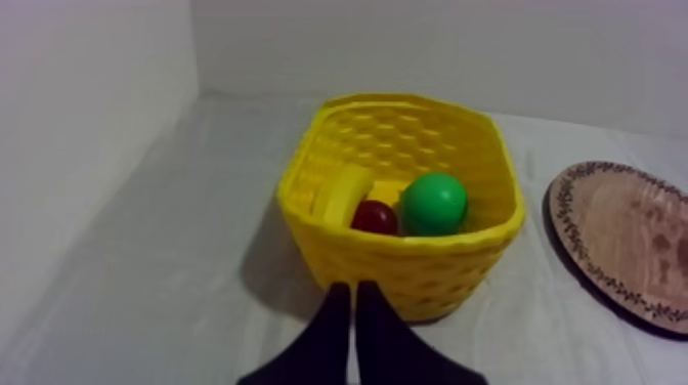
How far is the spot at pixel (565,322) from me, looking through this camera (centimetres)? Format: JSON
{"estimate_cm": 31}
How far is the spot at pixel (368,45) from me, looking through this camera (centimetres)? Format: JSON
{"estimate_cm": 64}
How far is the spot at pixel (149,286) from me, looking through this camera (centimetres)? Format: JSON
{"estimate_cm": 36}
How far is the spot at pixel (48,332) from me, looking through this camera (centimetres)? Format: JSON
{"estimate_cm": 30}
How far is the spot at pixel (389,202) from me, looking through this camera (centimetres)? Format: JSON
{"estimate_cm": 45}
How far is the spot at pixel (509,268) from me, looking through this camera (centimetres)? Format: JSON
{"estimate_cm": 37}
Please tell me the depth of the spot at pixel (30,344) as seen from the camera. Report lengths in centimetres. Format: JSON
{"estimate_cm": 29}
